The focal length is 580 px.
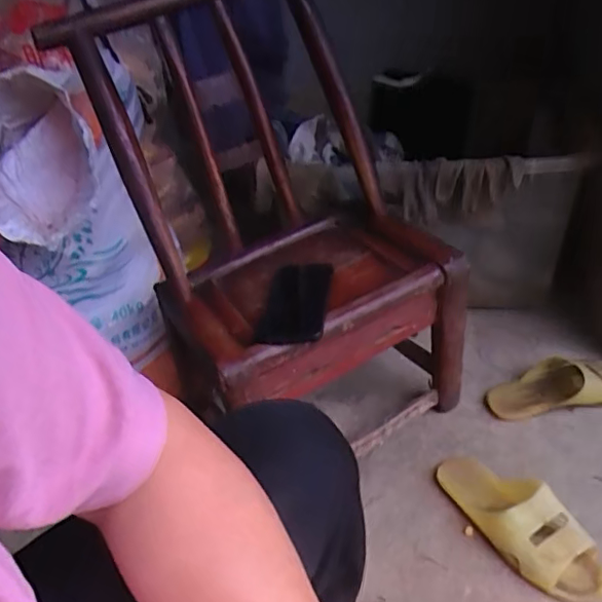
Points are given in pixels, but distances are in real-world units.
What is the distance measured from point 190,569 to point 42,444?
0.10 metres

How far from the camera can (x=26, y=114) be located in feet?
2.47

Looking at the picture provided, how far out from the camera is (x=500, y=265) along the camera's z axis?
1067 mm

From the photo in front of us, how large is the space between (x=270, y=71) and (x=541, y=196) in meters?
0.59

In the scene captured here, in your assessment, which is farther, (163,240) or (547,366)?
(547,366)

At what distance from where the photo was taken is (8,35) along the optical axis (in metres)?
0.99

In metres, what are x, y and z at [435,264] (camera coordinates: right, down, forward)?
(0.175, -0.047, 0.762)

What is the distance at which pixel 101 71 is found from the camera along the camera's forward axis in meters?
0.69

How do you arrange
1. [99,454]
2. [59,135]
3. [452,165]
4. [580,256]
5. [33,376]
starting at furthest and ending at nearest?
[580,256], [452,165], [59,135], [99,454], [33,376]

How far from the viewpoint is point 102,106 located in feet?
2.27

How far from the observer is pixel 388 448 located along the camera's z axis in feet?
2.92

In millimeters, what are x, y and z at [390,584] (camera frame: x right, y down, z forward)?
(113, 357, 719)

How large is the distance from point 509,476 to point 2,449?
73.4 cm

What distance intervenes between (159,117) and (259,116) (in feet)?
1.51

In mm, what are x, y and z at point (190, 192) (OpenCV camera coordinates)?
(-242, -237, 1269)

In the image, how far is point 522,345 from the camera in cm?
101.2

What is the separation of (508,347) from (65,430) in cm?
88.5

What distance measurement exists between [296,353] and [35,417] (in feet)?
1.51

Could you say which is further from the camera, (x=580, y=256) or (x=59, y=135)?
(x=580, y=256)

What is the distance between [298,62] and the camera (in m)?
1.08

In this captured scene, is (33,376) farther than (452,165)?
No

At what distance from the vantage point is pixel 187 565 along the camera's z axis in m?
0.28

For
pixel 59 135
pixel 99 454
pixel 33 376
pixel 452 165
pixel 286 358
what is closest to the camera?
pixel 33 376
